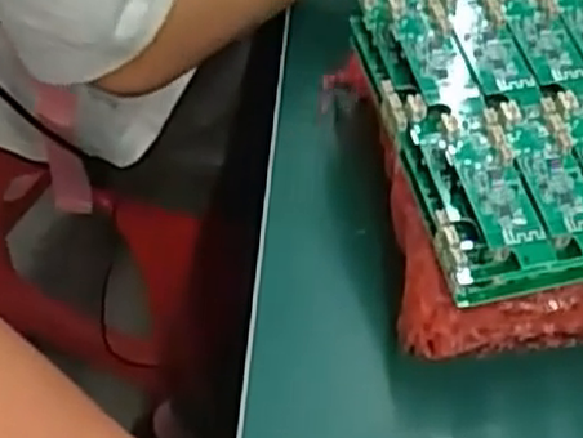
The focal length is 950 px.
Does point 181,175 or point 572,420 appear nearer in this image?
point 572,420

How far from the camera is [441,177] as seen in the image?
0.365 m

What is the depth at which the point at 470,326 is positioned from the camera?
37.5cm

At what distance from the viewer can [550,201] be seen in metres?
0.350

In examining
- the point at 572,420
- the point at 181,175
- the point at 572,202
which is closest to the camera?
the point at 572,202

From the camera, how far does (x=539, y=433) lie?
38.6cm

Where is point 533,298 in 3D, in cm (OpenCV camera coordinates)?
(9.2, 3.0, 35.9)

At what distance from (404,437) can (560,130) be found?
13.9cm

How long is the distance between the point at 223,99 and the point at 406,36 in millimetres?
320

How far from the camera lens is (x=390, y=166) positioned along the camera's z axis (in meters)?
0.428

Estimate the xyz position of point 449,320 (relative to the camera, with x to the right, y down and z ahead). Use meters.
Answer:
(0.062, 0.040, 0.371)

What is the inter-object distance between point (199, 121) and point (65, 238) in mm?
494

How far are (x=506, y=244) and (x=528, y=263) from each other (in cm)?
1.0

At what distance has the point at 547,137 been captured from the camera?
14.33 inches

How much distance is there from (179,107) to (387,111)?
33.7 cm

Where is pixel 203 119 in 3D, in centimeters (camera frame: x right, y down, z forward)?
(-6.6, -7.5, 71.4)

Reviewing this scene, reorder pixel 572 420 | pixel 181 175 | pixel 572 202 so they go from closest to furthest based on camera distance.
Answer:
pixel 572 202
pixel 572 420
pixel 181 175

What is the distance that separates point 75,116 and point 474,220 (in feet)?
1.408

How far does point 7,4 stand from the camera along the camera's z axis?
46.4 cm

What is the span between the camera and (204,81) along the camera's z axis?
69.9 centimetres

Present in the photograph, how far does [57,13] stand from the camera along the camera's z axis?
455 millimetres

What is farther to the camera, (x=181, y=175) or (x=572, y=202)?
(x=181, y=175)
